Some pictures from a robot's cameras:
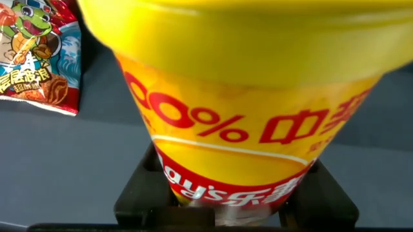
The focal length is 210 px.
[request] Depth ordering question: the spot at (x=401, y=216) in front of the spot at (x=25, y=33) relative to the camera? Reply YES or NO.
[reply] YES.
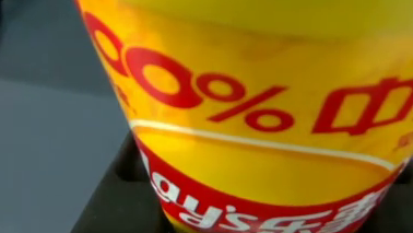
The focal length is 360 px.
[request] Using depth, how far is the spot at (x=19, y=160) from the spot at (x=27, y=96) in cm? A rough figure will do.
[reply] Approximately 5 cm.
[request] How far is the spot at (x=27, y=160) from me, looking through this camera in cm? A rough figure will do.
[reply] Approximately 25 cm.
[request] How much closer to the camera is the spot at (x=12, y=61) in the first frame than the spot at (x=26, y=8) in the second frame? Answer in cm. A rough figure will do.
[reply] 7 cm.
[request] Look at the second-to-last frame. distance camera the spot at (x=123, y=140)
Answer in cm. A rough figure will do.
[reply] Approximately 27 cm.
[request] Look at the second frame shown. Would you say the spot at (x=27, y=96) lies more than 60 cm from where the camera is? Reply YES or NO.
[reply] NO.
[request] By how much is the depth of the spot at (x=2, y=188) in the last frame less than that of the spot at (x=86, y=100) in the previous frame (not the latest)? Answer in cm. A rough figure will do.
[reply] 7 cm.
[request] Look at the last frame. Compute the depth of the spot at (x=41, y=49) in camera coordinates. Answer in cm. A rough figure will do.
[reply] Approximately 31 cm.
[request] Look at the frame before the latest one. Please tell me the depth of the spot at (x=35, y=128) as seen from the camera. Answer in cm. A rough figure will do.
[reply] Approximately 28 cm.
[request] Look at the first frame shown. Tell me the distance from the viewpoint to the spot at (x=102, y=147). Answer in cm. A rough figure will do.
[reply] Approximately 26 cm.
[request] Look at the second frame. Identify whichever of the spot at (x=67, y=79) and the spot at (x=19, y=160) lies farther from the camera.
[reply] The spot at (x=67, y=79).
